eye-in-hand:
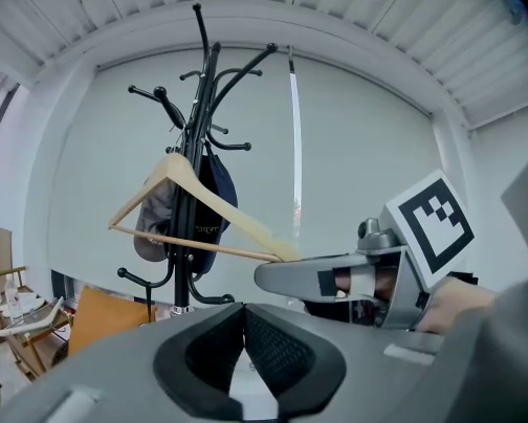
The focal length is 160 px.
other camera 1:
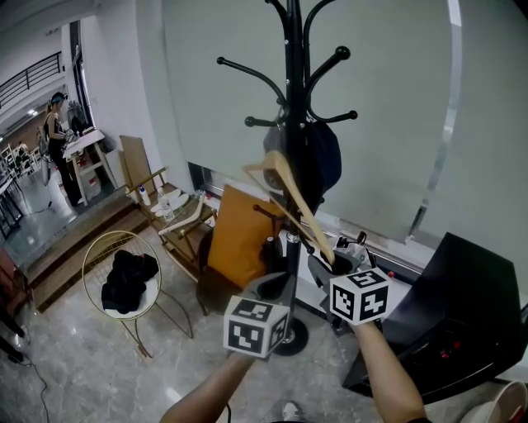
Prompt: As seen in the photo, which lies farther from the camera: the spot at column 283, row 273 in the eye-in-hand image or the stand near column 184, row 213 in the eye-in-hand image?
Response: stand near column 184, row 213 in the eye-in-hand image

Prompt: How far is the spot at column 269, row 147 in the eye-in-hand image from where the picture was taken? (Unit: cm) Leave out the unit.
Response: 84

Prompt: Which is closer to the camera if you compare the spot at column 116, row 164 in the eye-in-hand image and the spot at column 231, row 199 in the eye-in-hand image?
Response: spot at column 231, row 199 in the eye-in-hand image

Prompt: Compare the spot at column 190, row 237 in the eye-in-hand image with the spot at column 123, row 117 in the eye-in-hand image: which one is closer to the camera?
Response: spot at column 190, row 237 in the eye-in-hand image

